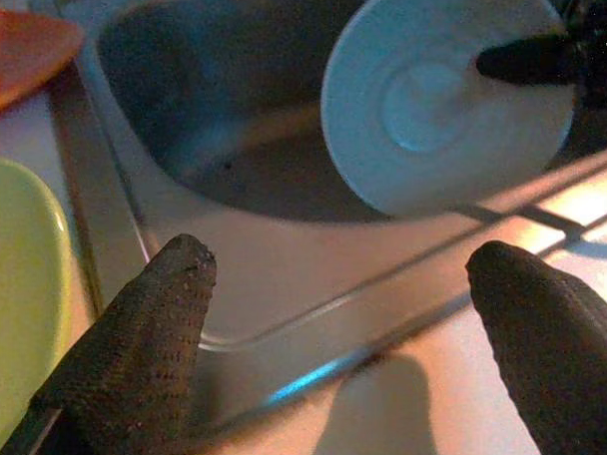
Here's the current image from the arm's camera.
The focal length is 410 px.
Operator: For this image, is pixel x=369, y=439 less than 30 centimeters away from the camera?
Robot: Yes
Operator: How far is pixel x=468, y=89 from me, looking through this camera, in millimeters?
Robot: Close to 269 millimeters.
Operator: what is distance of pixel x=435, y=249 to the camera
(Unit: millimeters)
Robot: About 153 millimeters from the camera.
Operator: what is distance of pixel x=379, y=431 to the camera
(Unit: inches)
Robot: That's 4.5 inches.
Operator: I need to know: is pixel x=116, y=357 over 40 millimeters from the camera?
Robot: Yes
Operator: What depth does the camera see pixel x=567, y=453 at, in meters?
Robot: Roughly 0.064 meters.
